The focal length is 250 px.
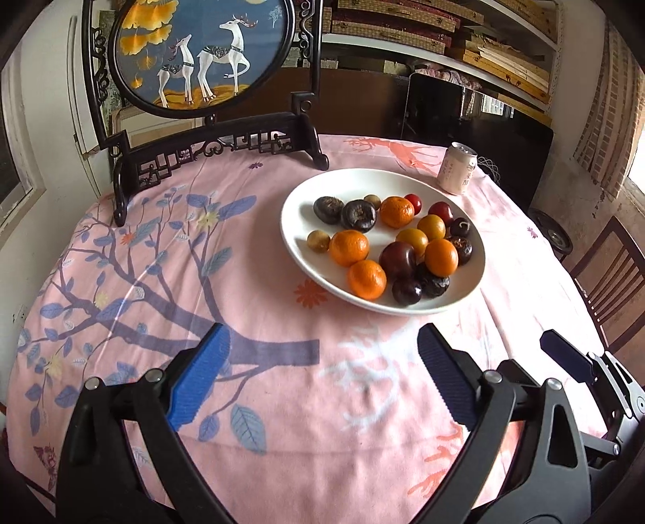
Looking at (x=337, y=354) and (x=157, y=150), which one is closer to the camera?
(x=337, y=354)

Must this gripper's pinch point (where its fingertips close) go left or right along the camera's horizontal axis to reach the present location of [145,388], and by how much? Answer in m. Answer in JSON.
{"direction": "left", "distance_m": 0.059}

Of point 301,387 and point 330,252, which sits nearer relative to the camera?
point 301,387

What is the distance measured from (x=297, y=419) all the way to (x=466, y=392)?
14.4 cm

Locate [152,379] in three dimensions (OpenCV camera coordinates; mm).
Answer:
(-59, 43, 63)

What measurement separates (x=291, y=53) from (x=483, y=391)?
1246 millimetres

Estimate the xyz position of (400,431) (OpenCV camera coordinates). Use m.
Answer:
(0.063, 0.141, 0.156)

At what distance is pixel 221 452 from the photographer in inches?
5.24

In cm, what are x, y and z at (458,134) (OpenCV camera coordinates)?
(63.9, -57.0, 94.3)

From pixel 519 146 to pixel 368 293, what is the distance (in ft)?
4.51

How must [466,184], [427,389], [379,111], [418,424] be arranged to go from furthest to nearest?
[379,111] → [466,184] → [427,389] → [418,424]

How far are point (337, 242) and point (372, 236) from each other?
77mm

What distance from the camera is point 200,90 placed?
11.66 inches

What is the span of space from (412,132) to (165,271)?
1097mm

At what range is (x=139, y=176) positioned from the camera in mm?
340

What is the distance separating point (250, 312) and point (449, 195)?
39.8 centimetres

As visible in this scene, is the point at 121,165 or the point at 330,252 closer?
the point at 330,252

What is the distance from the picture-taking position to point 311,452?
5.64 inches

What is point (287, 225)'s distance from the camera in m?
0.27

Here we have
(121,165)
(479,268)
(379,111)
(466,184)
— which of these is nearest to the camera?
(479,268)

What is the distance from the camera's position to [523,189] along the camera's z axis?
1057 mm

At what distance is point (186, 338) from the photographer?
0.20 m

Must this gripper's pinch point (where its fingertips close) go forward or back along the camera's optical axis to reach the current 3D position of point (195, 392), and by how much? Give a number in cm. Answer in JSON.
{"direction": "back", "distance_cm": 5.8}

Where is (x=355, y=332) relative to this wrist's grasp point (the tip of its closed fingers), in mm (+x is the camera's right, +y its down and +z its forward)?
(30, 35, 88)

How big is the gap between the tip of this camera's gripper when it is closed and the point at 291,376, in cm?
8.9

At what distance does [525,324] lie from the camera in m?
0.22

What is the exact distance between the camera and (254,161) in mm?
442
